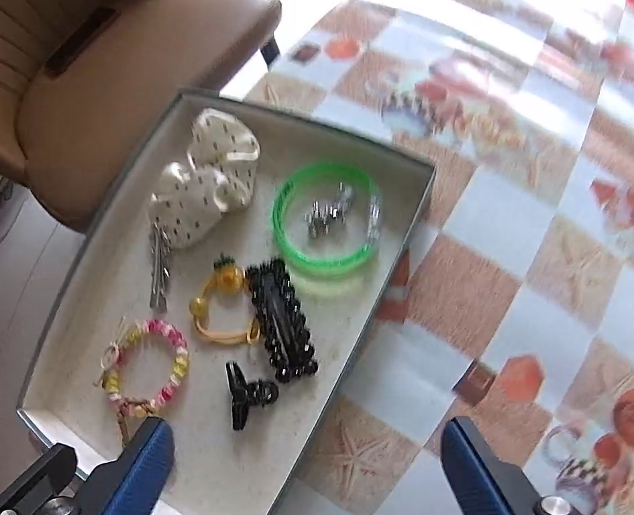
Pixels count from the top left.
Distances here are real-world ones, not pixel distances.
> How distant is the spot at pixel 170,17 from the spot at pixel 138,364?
That's roughly 595 mm.
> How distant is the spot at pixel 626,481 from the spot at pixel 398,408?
That's roughly 187 mm.
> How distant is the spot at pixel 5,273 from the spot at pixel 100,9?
That's roughly 882 mm.
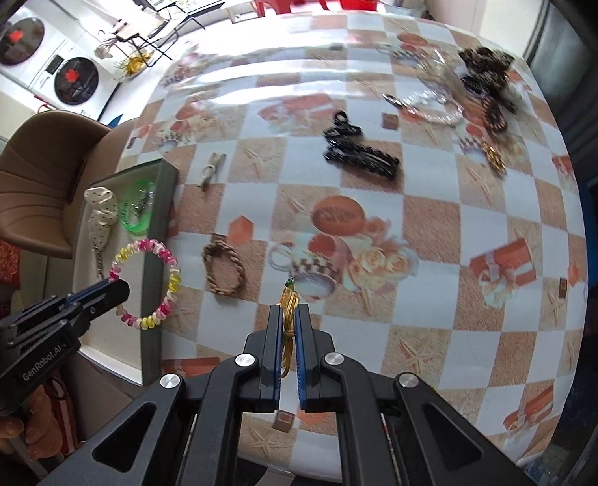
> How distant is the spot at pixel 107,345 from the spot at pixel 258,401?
That's roughly 375 mm.
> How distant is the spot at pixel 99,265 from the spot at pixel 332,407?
That's roughly 402 mm.
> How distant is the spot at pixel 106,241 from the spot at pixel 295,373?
That's roughly 341 mm.
